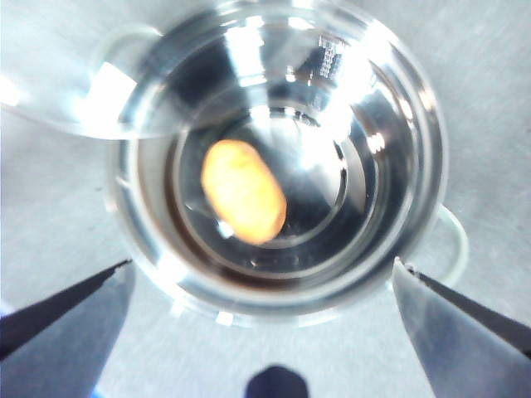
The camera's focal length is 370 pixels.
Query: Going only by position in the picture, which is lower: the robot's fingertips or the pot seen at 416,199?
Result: The robot's fingertips are lower in the picture.
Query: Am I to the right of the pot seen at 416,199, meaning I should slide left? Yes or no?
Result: No.
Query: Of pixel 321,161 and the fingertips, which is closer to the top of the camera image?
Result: Pixel 321,161 is nearer the top of the camera image than the fingertips.
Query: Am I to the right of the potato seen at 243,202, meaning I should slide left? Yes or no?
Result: Yes.
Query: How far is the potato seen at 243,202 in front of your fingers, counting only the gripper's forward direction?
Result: 14.6 cm or so.
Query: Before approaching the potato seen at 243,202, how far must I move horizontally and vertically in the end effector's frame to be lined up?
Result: Move the gripper 2.1 cm left and 3.3 cm down.
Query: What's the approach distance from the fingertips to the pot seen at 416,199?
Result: 13.2 cm along the approach axis.
